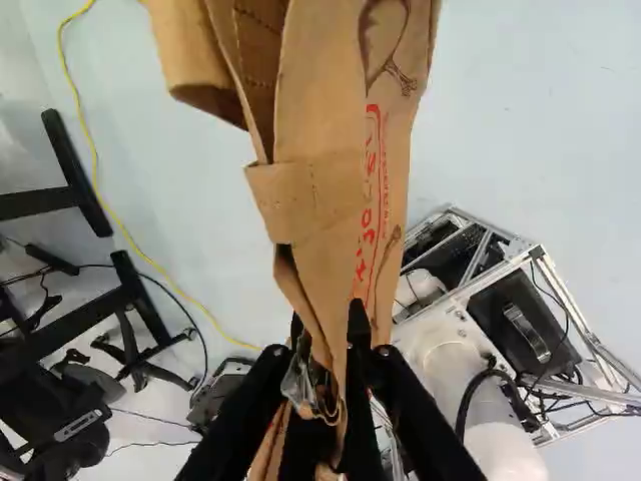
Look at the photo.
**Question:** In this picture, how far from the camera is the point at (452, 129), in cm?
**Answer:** 87.3 cm, roughly.

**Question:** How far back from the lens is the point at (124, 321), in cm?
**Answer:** It's roughly 124.1 cm from the lens.

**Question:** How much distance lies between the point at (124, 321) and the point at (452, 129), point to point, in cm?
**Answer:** My estimate is 176.5 cm.

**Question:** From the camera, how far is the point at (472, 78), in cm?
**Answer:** About 81.4 cm.

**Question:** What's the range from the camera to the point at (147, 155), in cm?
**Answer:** Roughly 102.6 cm.

